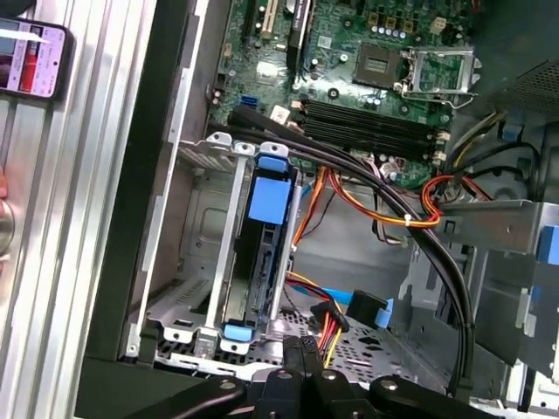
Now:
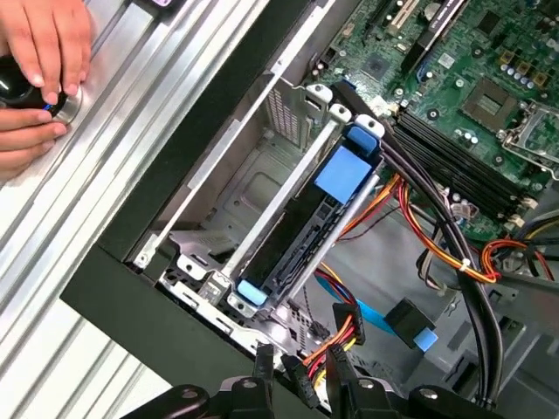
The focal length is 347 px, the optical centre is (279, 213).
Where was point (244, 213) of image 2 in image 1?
[209, 250]
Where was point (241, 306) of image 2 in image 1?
[235, 347]
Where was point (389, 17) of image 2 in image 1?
[258, 24]
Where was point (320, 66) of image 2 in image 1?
[218, 94]
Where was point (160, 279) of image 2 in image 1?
[155, 358]
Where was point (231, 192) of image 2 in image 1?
[189, 237]
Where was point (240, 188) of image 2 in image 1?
[196, 230]
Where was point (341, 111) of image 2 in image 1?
[244, 148]
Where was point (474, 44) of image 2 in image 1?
[342, 18]
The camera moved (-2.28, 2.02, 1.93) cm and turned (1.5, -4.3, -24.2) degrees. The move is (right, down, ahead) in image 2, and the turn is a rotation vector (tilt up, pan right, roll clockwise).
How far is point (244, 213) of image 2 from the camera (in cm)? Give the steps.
Match in image 1: (209, 250)
Lens distortion: small
Without the rotation = (209, 250) rotated by (-1.5, 4.3, 24.2) degrees = (224, 232)
Disparity in x = 224 − 244 = -20 px
Pixels from centre = 224 − 279 = -55 px
Depth = (focal length × move right − pixels from centre × move ahead) ÷ disparity = (347 × (-2.28) − (-55) × 1.93) ÷ (-20) = (-791.16 − (-106.15)) ÷ (-20) = -685.01 ÷ (-20) = 34.3 cm
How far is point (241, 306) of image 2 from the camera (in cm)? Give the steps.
Match in image 1: (235, 347)
Lens distortion: small
Without the rotation = (235, 347) rotated by (-1.5, 4.3, 24.2) degrees = (208, 331)
Disparity in x = 208 − 241 = -33 px
Pixels from centre = 208 − 279 = -71 px
Depth = (focal length × move right − pixels from centre × move ahead) ÷ disparity = (347 × (-2.28) − (-71) × 1.93) ÷ (-33) = (-791.16 − (-137.03)) ÷ (-33) = -654.13 ÷ (-33) = 19.8 cm
